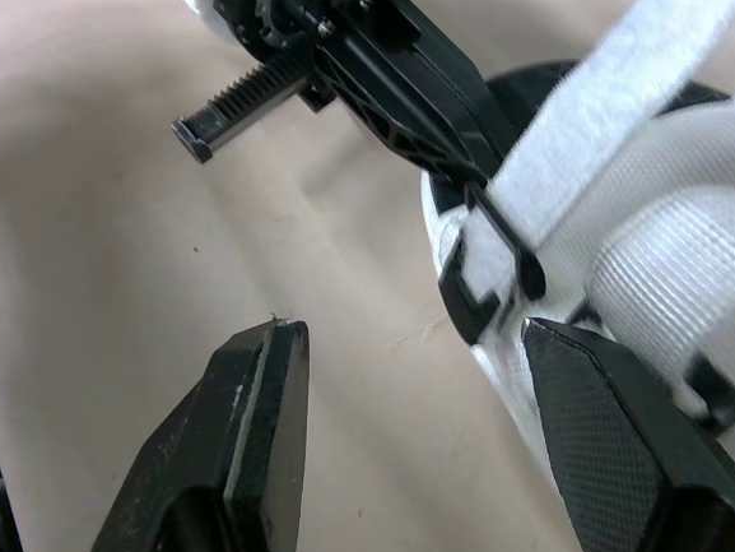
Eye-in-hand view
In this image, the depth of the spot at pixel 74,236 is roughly 20.2 cm.
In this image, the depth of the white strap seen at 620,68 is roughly 7.6 cm.
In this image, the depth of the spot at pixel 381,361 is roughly 15.6 cm.
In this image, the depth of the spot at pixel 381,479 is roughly 14.2 cm.
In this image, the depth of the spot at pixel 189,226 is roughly 19.2 cm.
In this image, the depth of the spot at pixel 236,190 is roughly 19.5 cm.
